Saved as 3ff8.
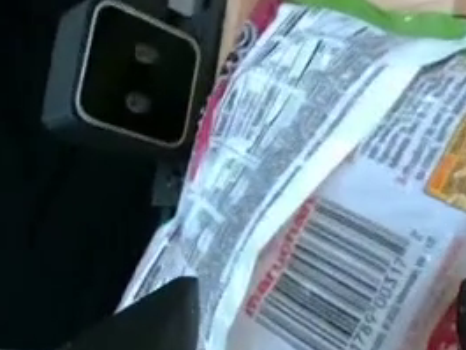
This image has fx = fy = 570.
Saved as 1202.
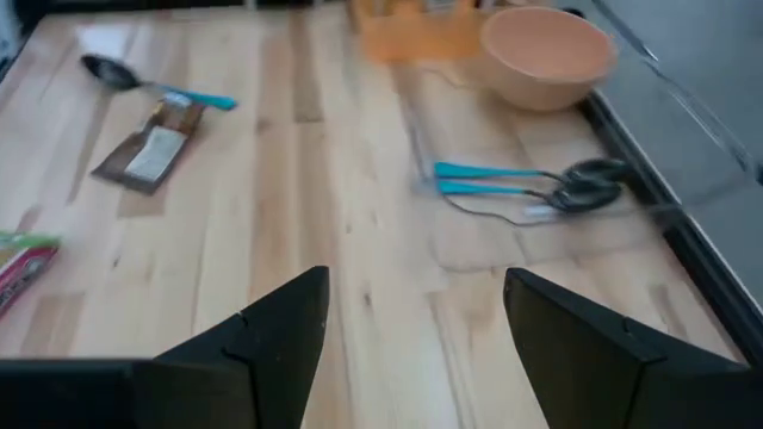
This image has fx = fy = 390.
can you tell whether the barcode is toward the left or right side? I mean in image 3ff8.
Right

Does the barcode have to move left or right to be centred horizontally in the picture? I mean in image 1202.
Right

